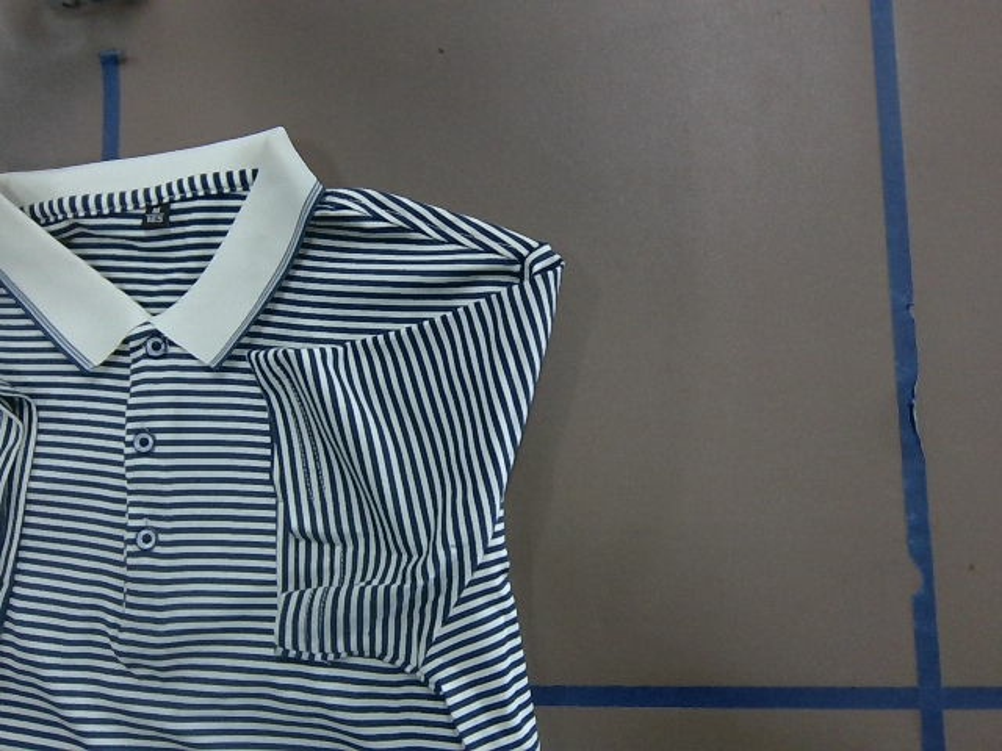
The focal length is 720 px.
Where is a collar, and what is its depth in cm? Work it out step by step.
Position in the image: (79, 305)
Edge pixels: (147, 156), (179, 344)
Span in pixels = sqrt((179 - 147)^2 + (344 - 156)^2) = 191 px
Actual span ≈ 10.4 cm
Depth = focal length * actual span / span in pixels = 720 * 10.4 / 191 = 39.2 cm
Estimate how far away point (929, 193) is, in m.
0.338
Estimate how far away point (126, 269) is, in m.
0.387
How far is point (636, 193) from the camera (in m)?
0.357
